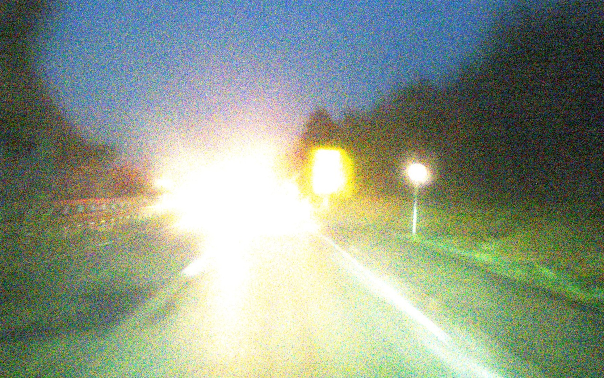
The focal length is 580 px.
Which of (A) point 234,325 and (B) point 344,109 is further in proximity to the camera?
(B) point 344,109

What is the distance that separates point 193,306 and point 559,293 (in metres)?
5.76

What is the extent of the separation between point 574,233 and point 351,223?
139 ft

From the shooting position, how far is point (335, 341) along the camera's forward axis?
628 cm

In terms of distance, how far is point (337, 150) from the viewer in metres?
56.6

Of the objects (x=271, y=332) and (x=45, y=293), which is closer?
(x=271, y=332)

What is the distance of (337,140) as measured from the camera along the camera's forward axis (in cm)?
5650

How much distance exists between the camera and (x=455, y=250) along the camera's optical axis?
52.5ft

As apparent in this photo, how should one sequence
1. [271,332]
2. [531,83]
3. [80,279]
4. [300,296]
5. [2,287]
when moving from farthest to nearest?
[531,83], [80,279], [2,287], [300,296], [271,332]

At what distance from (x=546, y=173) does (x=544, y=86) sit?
3119 millimetres

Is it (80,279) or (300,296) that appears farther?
(80,279)

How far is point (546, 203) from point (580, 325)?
13699mm

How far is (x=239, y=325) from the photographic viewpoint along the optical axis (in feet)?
22.3

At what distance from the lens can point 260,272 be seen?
11.2m

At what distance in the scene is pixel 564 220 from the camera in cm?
1565

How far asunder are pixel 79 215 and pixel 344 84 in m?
41.5

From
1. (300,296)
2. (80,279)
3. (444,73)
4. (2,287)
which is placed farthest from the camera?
(444,73)

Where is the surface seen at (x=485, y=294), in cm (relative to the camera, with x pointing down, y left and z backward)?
(142, -259, -827)

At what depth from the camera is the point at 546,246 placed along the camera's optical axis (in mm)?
14272

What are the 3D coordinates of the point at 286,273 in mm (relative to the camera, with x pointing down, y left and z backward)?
(1559, 300, -11325)

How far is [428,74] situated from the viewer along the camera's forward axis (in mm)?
22222

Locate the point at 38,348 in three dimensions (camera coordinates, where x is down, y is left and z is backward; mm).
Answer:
(1517, 2626, -5762)

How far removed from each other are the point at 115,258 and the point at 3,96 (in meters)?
14.0
